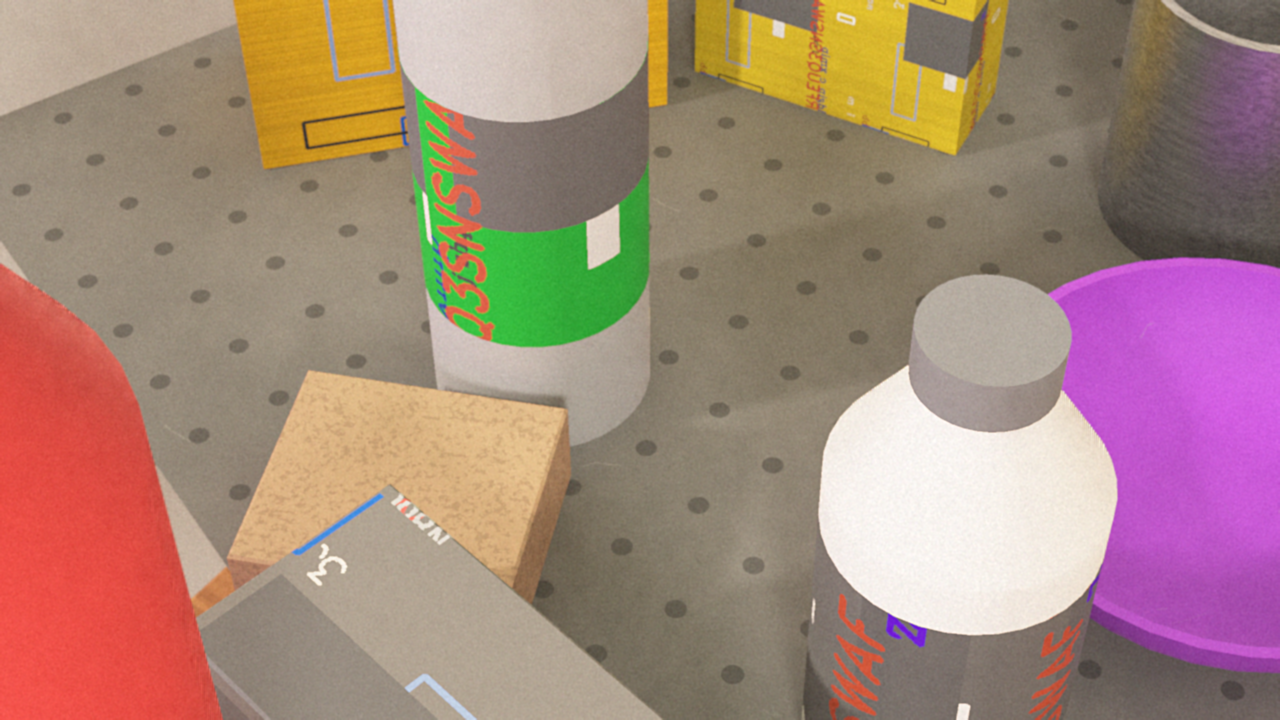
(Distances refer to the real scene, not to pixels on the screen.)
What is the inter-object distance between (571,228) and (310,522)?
97 mm

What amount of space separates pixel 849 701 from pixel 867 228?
206 mm

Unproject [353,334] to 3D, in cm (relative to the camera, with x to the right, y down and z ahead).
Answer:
(-8.2, -0.7, 60.2)

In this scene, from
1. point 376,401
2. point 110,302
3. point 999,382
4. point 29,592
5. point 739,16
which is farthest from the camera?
point 739,16

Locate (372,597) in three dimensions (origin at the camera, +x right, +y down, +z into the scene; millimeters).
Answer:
(-58, 51, 455)

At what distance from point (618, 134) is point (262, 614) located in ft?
0.466

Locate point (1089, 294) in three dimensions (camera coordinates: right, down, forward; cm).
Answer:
(12.0, -1.8, 56.6)

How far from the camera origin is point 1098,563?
0.432 metres

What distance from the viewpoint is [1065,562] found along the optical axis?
0.418m

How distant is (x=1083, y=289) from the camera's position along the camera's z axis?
1.851 feet

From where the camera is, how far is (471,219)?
0.514 meters

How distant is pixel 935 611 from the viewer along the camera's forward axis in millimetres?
422

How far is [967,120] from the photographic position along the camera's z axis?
65.1 cm

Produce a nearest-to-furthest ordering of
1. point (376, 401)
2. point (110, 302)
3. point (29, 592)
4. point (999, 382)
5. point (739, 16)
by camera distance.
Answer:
1. point (29, 592)
2. point (999, 382)
3. point (376, 401)
4. point (110, 302)
5. point (739, 16)

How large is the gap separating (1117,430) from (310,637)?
236 millimetres

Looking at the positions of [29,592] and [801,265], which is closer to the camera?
[29,592]

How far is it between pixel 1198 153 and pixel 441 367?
0.216 metres

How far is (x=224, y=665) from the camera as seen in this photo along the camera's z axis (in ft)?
1.452

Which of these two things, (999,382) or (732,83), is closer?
(999,382)

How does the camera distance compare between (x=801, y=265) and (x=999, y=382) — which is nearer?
(x=999, y=382)

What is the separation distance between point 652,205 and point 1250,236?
0.571ft

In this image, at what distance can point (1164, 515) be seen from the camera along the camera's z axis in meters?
0.549

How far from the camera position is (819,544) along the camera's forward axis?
1.466 feet
